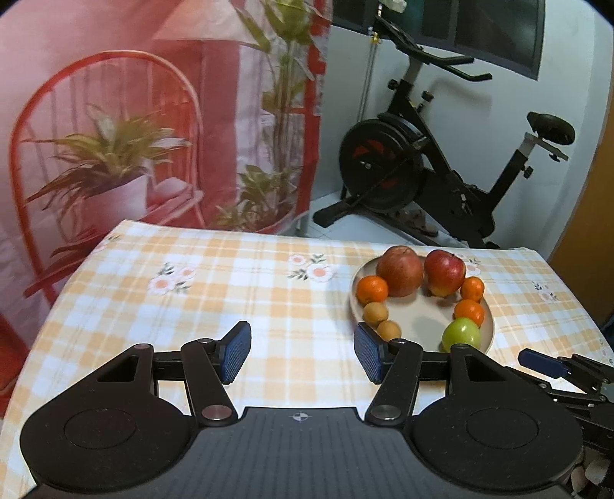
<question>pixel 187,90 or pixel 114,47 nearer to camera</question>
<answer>pixel 114,47</answer>
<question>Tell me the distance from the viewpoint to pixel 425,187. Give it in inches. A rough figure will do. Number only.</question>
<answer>47</answer>
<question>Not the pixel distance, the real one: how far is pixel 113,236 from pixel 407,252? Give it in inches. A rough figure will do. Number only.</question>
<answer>18</answer>
